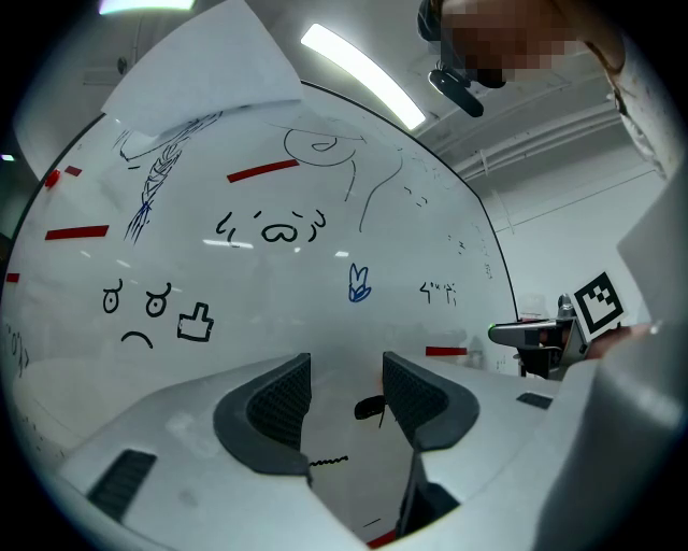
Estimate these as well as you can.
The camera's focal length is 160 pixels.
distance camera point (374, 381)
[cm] 12.7 cm
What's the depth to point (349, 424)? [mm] 105 mm
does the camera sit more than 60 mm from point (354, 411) Yes
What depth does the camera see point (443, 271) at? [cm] 22.6 cm
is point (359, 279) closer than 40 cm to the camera Yes
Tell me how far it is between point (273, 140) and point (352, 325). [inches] 9.2 in
